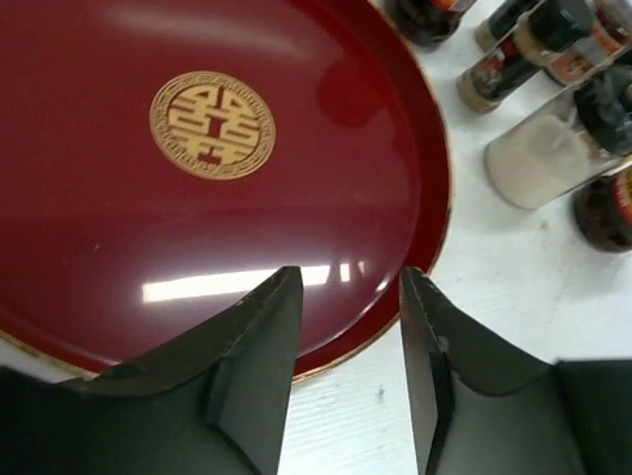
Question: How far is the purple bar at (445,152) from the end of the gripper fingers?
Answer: purple bar not found

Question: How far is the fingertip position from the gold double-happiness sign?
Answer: ~0.179 m

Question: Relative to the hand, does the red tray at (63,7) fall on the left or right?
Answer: left

